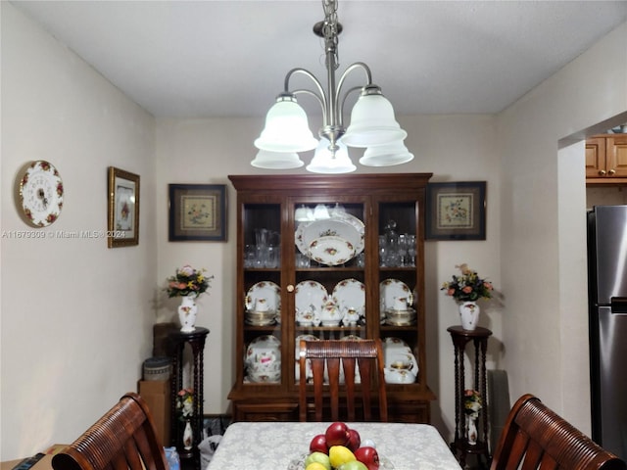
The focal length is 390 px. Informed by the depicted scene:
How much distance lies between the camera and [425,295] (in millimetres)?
2617

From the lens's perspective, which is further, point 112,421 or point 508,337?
point 508,337

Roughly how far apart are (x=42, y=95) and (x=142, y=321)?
4.84 feet

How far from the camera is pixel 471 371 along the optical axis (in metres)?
2.70

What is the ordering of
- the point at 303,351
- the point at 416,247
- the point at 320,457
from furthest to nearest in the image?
the point at 416,247, the point at 303,351, the point at 320,457

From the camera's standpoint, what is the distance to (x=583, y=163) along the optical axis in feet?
6.62

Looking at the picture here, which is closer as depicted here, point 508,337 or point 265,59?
point 265,59

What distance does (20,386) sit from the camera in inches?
56.6

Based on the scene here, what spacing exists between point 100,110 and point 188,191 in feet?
2.73

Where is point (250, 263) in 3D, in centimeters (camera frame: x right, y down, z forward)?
(-40, 18, 244)

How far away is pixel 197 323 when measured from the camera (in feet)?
9.04

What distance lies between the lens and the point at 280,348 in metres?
2.38

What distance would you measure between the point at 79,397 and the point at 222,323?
104 cm

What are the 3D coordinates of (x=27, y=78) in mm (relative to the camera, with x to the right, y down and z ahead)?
(-1101, -603, 1495)

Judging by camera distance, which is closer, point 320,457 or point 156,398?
point 320,457

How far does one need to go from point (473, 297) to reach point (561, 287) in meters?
0.50

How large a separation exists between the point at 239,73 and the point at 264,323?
4.77ft

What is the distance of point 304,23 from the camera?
1540mm

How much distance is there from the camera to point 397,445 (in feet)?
4.56

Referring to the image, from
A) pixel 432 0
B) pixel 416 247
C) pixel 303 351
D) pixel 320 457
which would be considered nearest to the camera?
pixel 320 457

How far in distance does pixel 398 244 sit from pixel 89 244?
5.68ft

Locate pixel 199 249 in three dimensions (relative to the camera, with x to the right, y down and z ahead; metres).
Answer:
(-0.81, 0.10, 2.76)

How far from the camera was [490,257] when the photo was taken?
2.72 m
